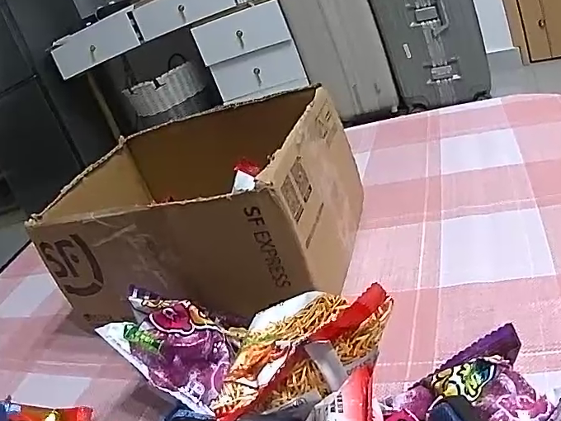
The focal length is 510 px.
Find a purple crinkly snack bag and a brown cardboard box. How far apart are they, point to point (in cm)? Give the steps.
Purple crinkly snack bag: at (182, 346), depth ~ 29.3 cm
Brown cardboard box: at (154, 215), depth ~ 31.7 cm
Gap in the image plane ~ 8.0 cm
Depth gap = 31.7 - 29.3 = 2.4 cm
Distance = sqrt(gap in the image plane**2 + depth gap**2) = sqrt(8.0**2 + 2.4**2) = 8.4 cm
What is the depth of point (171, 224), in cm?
31.5
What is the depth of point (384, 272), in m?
0.35
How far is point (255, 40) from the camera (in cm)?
193.8
